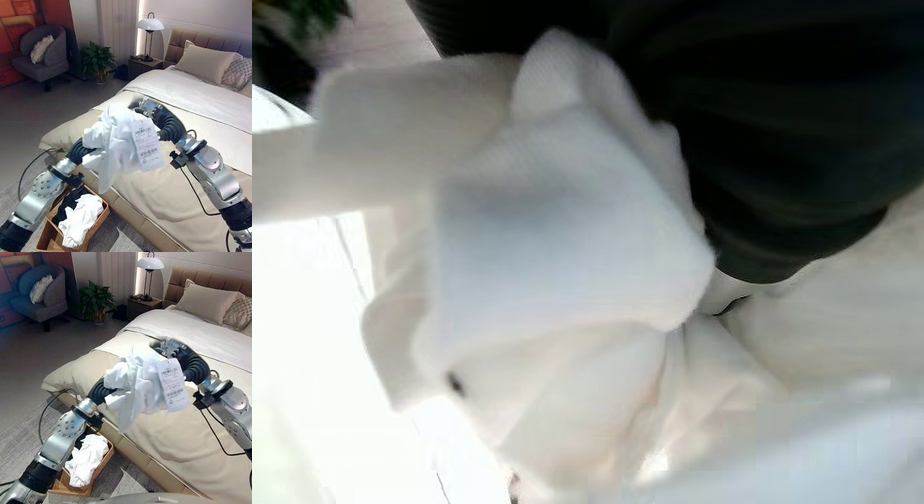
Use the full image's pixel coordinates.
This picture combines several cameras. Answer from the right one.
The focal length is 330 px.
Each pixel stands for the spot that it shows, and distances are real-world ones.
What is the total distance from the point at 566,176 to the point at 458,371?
0.042 metres

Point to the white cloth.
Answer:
(568, 316)

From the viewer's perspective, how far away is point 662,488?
0.089 metres

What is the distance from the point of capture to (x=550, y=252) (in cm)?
5.5

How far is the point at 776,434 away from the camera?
93 millimetres

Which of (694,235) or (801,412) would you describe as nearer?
(694,235)

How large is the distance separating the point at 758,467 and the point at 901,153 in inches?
3.19

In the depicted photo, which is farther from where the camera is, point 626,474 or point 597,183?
point 626,474

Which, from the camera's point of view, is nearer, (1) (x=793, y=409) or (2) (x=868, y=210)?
(2) (x=868, y=210)

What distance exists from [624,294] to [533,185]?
2.5 centimetres

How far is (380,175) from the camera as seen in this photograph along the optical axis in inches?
2.34

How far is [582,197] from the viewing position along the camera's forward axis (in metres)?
0.056

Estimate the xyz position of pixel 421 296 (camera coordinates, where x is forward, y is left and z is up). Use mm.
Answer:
(64, 34, -5)

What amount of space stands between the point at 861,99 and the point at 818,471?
3.64 inches

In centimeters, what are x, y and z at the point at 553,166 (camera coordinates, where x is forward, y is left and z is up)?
(5.6, 0.7, 1.8)

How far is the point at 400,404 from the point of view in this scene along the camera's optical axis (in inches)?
2.72

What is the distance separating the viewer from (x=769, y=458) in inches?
3.52

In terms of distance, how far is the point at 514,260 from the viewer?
5.4 centimetres
